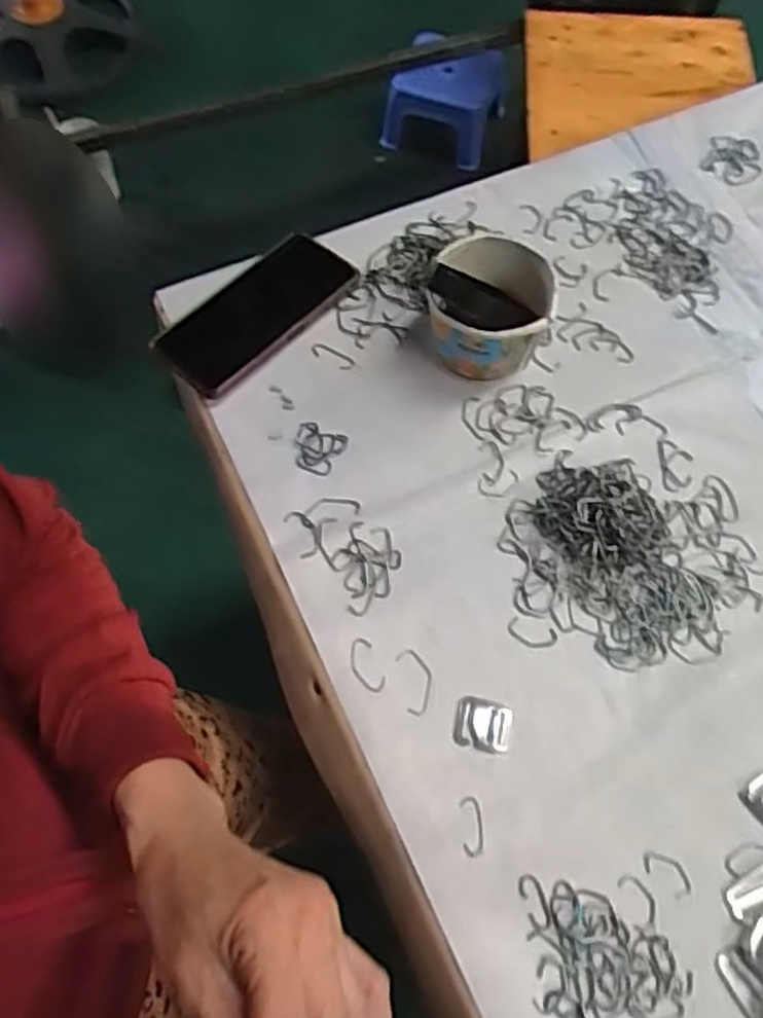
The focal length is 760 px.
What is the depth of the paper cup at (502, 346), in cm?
58.3
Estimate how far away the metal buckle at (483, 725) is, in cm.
49.9
